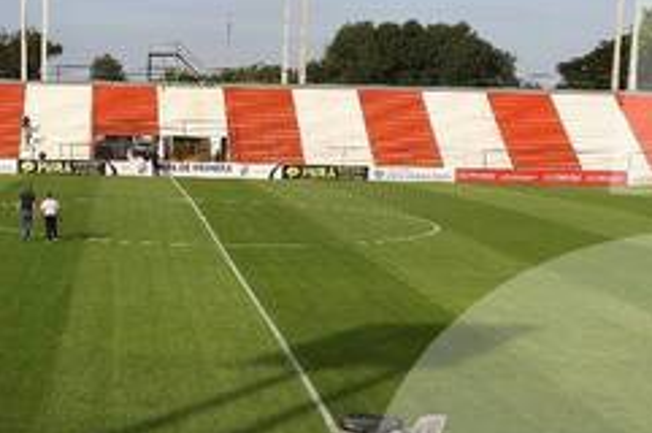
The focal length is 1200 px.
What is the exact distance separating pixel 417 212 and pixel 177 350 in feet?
85.5

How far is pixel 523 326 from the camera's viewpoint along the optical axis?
23.1 metres

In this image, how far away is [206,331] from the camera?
2129 cm

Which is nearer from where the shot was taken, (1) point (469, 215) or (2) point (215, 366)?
(2) point (215, 366)

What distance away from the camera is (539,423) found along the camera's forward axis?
1658 cm

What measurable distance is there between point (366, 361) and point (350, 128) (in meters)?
53.7

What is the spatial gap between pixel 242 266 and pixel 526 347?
32.1ft

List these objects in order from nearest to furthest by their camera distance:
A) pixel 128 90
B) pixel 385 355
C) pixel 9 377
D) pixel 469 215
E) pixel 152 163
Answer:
pixel 9 377, pixel 385 355, pixel 469 215, pixel 152 163, pixel 128 90

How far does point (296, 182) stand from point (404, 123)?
1573 centimetres

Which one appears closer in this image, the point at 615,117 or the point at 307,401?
the point at 307,401

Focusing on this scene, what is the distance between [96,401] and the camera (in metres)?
16.2

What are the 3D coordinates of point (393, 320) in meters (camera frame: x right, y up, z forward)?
(1.24, -1.97, 23.26)

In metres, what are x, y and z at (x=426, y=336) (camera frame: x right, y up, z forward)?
(1.74, -2.14, 22.05)

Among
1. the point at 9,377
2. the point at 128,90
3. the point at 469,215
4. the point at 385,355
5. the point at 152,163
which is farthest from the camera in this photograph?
the point at 128,90

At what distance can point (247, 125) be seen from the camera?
7338 cm

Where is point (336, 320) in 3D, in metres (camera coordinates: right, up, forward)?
(0.18, -1.96, 22.98)

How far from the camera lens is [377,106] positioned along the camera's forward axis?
75978mm

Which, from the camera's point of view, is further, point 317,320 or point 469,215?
point 469,215

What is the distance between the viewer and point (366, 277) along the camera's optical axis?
28.3 metres

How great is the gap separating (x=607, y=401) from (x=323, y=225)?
21.6 m

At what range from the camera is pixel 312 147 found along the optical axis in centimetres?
7114

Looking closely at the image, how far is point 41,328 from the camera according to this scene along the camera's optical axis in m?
20.5

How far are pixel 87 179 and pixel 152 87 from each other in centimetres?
2002
